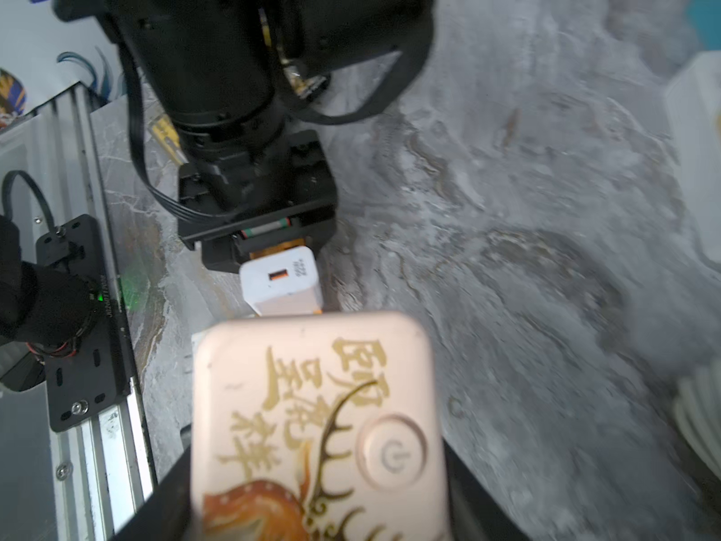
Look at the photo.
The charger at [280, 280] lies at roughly 19 cm from the camera.
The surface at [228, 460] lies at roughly 6 cm from the camera.
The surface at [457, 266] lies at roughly 28 cm from the camera.
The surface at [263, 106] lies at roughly 14 cm from the camera.
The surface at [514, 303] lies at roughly 27 cm from the camera.
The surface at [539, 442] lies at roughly 24 cm from the camera.
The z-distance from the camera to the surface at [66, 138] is 34 cm.
